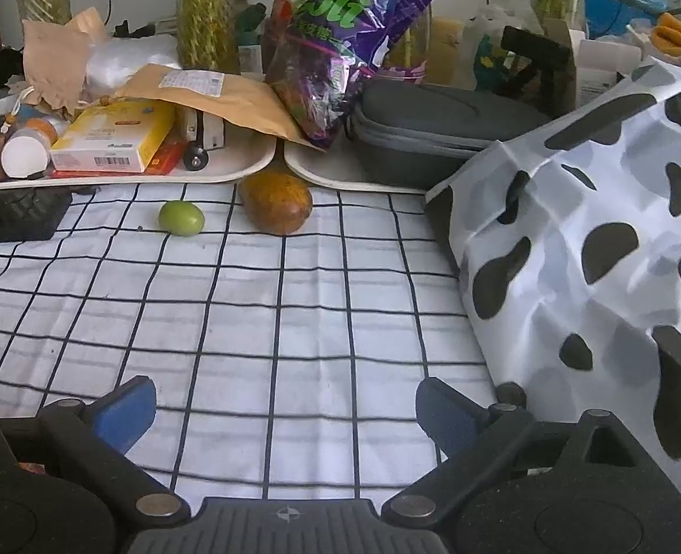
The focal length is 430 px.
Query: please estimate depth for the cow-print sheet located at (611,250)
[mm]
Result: 255 mm
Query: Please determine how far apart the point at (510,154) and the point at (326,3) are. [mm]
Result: 219 mm
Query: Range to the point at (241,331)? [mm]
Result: 267 mm
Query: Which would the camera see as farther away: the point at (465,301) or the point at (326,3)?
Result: The point at (326,3)
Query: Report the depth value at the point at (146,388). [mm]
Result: 114 mm
